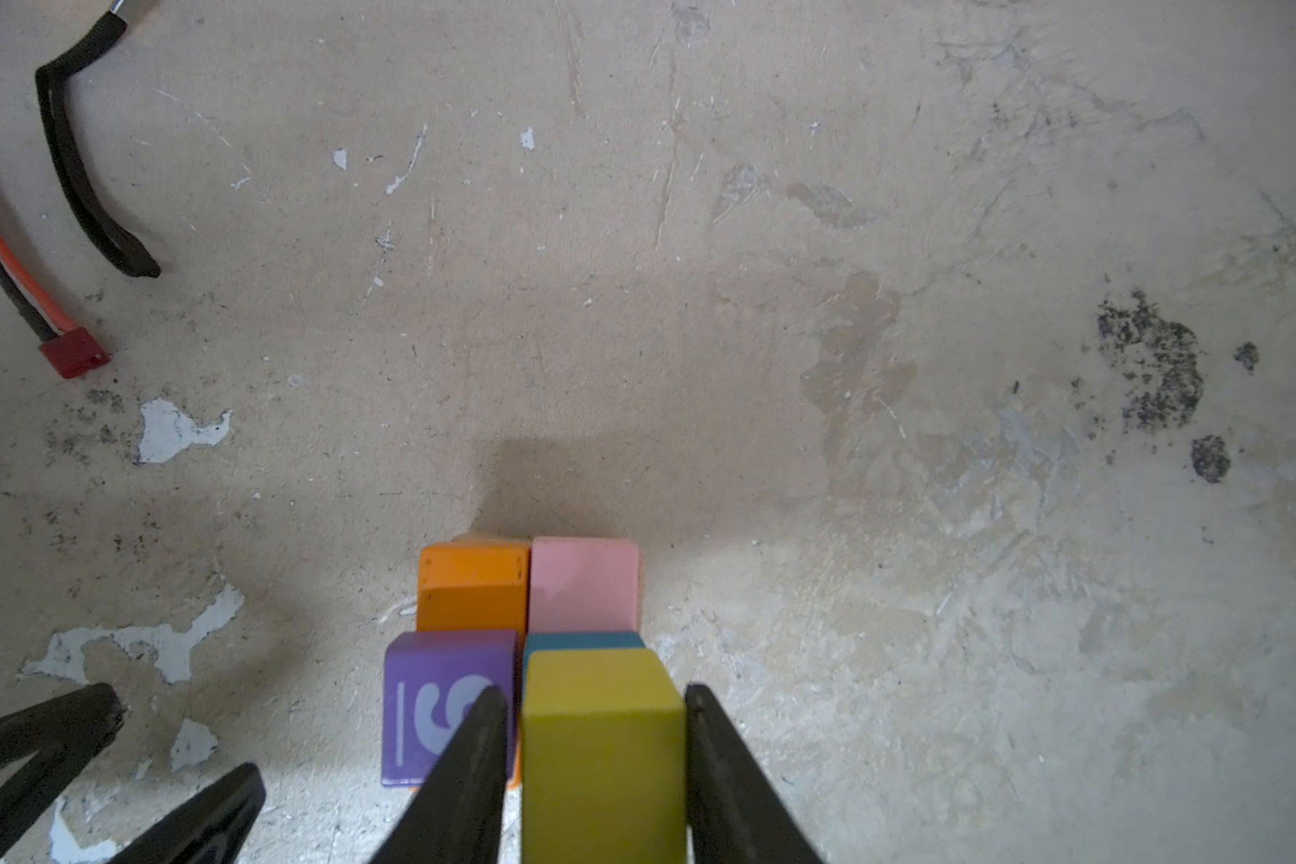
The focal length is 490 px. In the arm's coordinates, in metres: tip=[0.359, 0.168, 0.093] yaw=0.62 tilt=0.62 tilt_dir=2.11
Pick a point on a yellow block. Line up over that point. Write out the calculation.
Yellow block: at (602, 704)
Spot straight below the gripper: (587, 717)
Error right in the image ≈ 0.003 m
Error up in the image ≈ 0.004 m
Image right, in the arm's axes = (cos(yaw), sin(yaw)) = (cos(0.62), sin(0.62)) = (0.814, 0.581)
Image up, in the arm's axes = (-sin(yaw), cos(yaw)) = (-0.581, 0.814)
Move = error right × image right + error up × image up = 0.003 × (0.814, 0.581) + 0.004 × (-0.581, 0.814) = (0.000, 0.005) m
Goal = tip + move = (0.359, 0.168) + (0.000, 0.005) = (0.359, 0.173) m
Length of the move = √(0.000² + 0.005²) = 0.005 m
Lined up already (within 0.02 m)? 0.005 < 0.02, so yes
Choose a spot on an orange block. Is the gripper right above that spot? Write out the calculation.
Orange block: at (471, 570)
Spot straight below the gripper: (587, 717)
Error right in the image ≈ -0.028 m
Error up in the image ≈ 0.023 m
Image right, in the arm's axes = (cos(yaw), sin(yaw)) = (cos(0.62), sin(0.62)) = (0.814, 0.581)
Image up, in the arm's axes = (-sin(yaw), cos(yaw)) = (-0.581, 0.814)
Move = error right × image right + error up × image up = -0.028 × (0.814, 0.581) + 0.023 × (-0.581, 0.814) = (-0.036, 0.002) m
Goal = tip + move = (0.359, 0.168) + (-0.036, 0.002) = (0.323, 0.170) m
Length of the move = √((-0.036)² + 0.002²) = 0.036 m
Lined up (within 0.02 m)? 0.036 ≥ 0.02, so no
